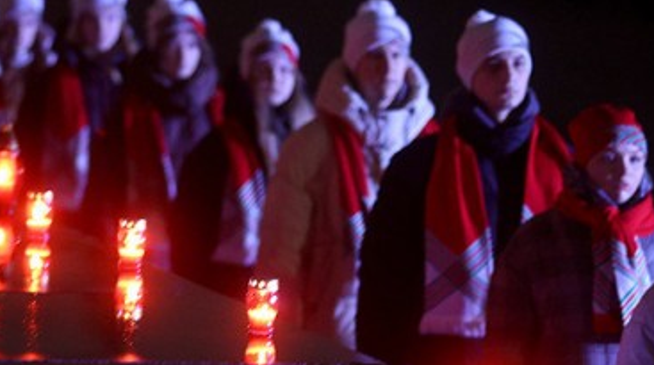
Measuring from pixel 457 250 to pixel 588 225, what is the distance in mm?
1228

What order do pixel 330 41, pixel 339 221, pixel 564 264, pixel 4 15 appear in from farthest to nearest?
pixel 330 41 > pixel 4 15 > pixel 339 221 > pixel 564 264

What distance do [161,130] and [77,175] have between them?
1.43 m

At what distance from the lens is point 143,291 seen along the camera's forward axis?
10158 mm

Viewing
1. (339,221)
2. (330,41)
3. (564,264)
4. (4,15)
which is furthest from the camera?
(330,41)

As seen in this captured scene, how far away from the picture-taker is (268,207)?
11810 mm

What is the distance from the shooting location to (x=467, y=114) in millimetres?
10782

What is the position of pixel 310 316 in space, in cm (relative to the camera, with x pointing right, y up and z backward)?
(-7, -57, -1170)

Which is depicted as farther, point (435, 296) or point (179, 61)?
point (179, 61)

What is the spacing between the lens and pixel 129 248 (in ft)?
33.7

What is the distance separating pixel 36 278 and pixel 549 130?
2104 mm

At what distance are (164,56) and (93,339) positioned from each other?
5.73 meters

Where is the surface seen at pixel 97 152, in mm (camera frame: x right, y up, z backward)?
(-1217, 160, -14616)

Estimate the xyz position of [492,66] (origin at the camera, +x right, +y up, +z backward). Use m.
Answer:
(0.65, 0.46, -10.90)

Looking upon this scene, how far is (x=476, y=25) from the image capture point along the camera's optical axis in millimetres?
11235

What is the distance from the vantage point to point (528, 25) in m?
27.8

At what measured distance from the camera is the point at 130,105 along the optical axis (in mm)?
14428

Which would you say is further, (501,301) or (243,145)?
(243,145)

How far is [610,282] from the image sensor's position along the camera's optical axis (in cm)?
943

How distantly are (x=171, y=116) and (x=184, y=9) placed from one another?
5.43ft

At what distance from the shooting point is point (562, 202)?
9575 mm

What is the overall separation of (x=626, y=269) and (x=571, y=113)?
1534 cm

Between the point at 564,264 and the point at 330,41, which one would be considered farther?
the point at 330,41
